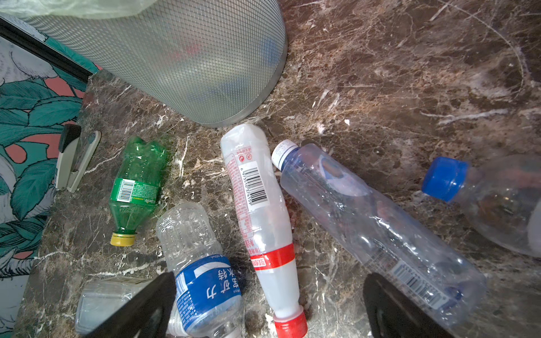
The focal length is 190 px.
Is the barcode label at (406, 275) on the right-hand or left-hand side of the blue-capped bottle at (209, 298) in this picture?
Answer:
right
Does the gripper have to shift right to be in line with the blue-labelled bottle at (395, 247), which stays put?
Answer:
Yes.
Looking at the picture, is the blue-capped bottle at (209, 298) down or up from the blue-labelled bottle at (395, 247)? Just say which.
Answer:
down
